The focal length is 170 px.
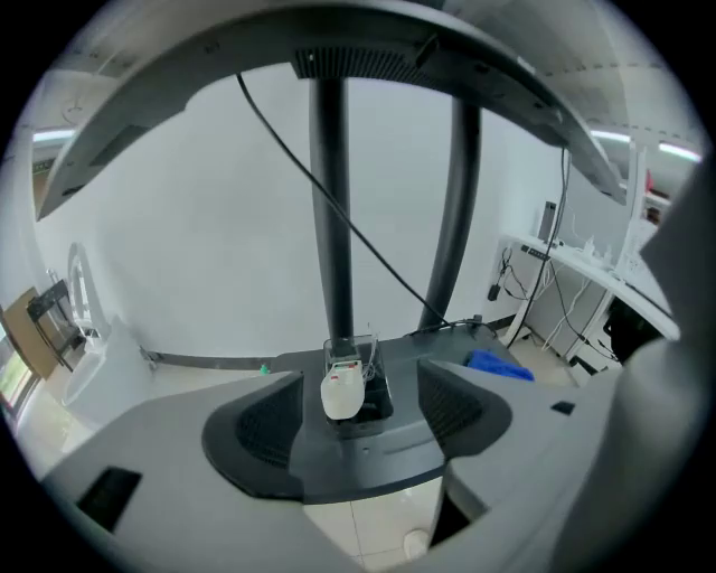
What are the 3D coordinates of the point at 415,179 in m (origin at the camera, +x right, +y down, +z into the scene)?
(0.211, -0.393, 0.556)

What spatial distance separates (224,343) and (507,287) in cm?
171.6

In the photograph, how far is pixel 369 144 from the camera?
1.580 ft

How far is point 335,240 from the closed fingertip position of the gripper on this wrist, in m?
0.156

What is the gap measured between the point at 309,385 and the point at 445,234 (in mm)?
326

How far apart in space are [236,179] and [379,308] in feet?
2.632

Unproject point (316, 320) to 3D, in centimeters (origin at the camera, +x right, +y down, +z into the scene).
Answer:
(-21.1, 17.9, 79.4)

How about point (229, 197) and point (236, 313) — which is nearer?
point (229, 197)

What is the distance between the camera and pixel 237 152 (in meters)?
0.421

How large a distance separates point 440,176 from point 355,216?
14.82 inches

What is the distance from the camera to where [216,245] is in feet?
1.811

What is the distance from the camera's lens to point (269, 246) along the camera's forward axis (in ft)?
1.975

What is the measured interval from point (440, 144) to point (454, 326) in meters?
0.655

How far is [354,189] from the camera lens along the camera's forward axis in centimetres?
54.9

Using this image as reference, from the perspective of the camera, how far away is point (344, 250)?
0.223 meters

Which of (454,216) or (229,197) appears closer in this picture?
(454,216)

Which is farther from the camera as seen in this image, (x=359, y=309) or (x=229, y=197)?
(x=359, y=309)

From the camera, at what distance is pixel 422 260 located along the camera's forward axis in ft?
2.353

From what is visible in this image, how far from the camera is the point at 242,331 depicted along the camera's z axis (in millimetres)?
769

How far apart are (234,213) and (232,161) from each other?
0.190 meters

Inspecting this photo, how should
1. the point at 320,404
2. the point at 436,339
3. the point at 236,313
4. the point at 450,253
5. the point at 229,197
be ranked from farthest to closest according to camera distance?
the point at 236,313
the point at 229,197
the point at 436,339
the point at 450,253
the point at 320,404

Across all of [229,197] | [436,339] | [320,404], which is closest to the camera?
[320,404]

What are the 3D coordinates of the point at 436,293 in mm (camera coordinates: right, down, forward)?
(146, 18, 301)

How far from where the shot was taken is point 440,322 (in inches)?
12.98

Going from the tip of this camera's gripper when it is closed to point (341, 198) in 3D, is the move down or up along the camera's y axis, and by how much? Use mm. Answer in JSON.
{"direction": "up", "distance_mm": 160}

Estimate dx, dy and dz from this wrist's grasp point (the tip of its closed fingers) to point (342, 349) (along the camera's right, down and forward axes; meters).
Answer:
(-0.028, 0.025, 0.083)

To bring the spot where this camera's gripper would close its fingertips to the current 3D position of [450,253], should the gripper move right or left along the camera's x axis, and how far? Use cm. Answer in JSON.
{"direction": "right", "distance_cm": 14.4}
